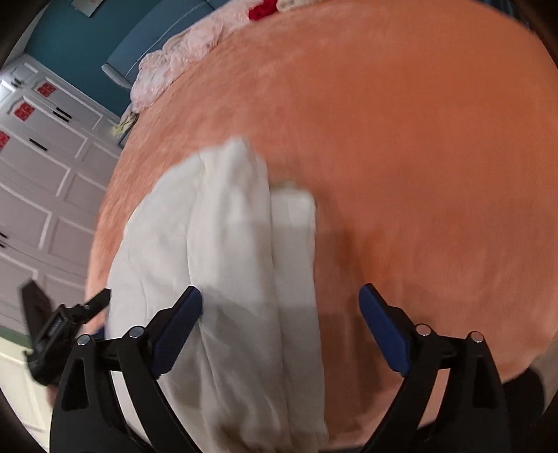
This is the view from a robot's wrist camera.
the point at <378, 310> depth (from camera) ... 8.2 cm.
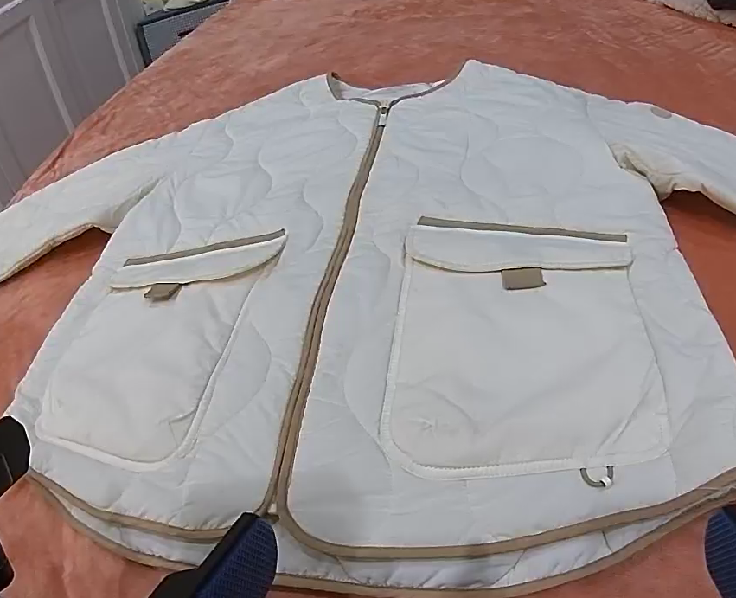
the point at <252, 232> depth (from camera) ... 44.6 cm.
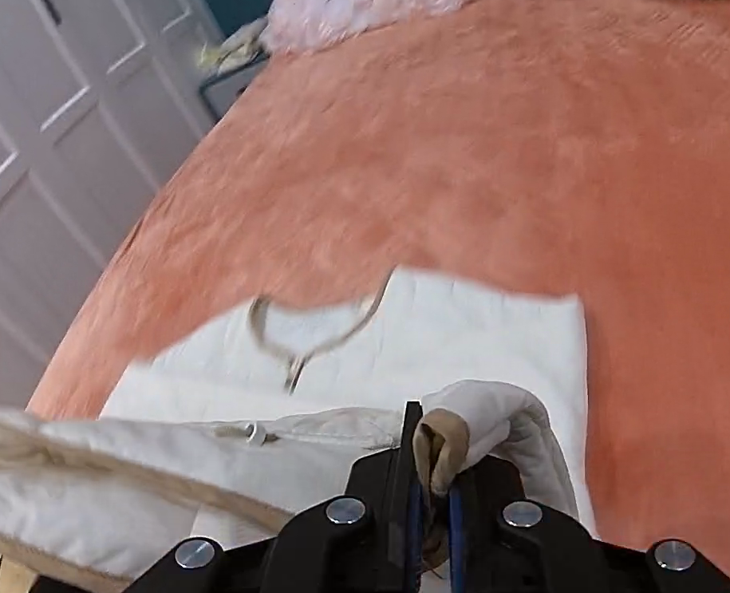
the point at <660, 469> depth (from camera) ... 25.8 cm.
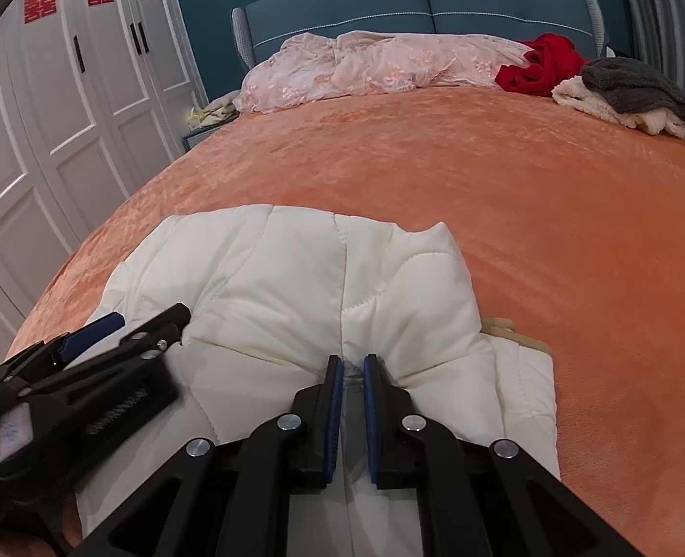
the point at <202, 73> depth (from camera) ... 140.0 cm.
